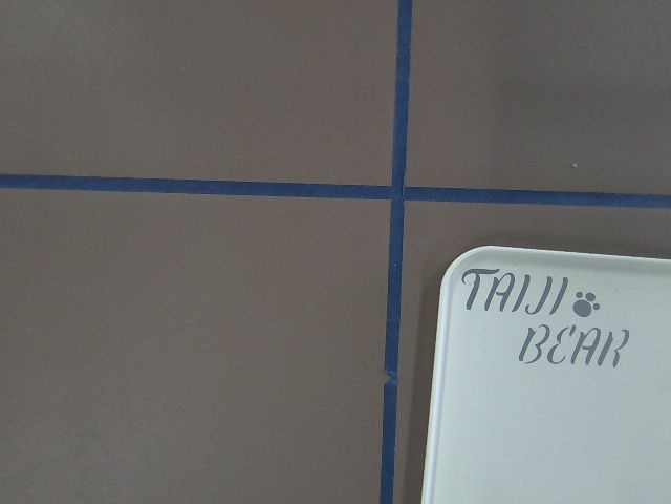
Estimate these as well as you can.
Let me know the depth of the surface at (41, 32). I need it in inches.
13.4 inches.
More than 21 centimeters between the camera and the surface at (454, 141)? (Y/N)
Y.
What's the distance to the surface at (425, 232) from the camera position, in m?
0.355 meters.
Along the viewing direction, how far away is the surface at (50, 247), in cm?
35.0 centimeters.
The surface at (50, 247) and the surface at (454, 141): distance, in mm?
300 millimeters.
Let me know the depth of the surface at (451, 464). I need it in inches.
14.3 inches.
